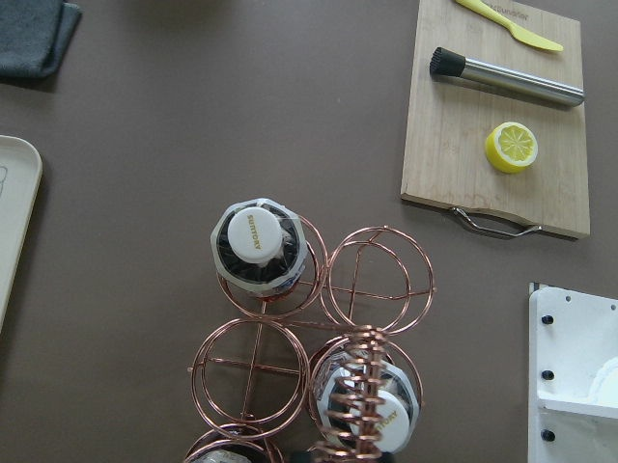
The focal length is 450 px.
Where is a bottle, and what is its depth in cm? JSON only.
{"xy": [258, 243], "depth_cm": 30.5}
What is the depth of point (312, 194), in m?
0.51
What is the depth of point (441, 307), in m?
0.50
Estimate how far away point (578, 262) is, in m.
0.55
